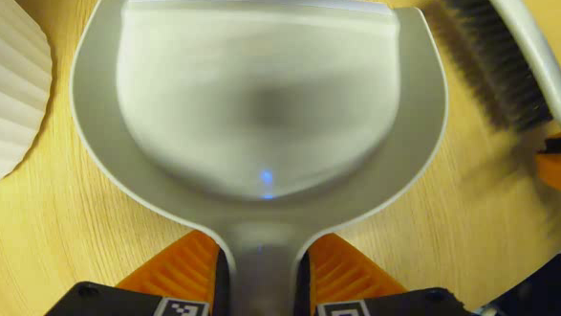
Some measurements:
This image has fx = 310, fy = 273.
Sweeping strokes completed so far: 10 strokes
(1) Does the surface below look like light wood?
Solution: Yes, it does.
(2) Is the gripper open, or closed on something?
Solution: Closed on a handle.
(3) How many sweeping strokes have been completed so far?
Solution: 10 strokes
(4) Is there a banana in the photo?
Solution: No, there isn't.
(5) Range to the surface at x=119, y=112, in cm?
Solution: ~14.8 cm
